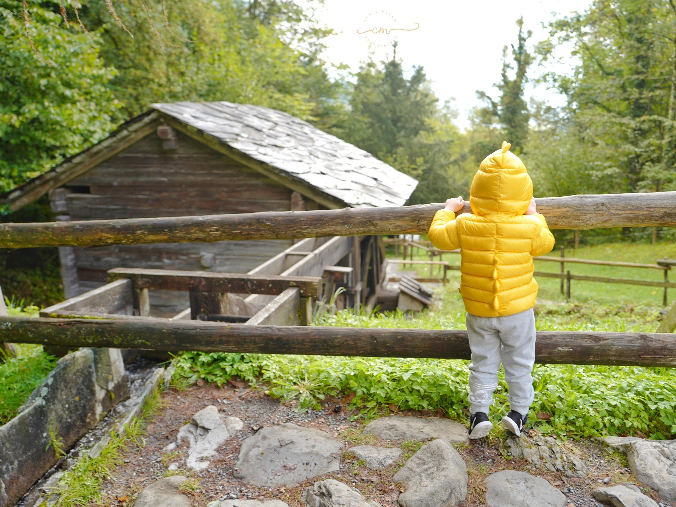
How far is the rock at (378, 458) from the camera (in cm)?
243.6
